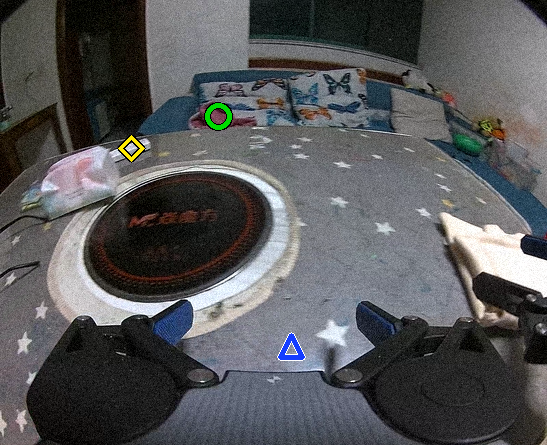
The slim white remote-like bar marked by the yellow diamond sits 421 mm from the camera.
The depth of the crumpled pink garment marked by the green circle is 1342 mm.
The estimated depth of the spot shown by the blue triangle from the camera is 173 mm.
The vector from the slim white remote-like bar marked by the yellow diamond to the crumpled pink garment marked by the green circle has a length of 1071 mm.
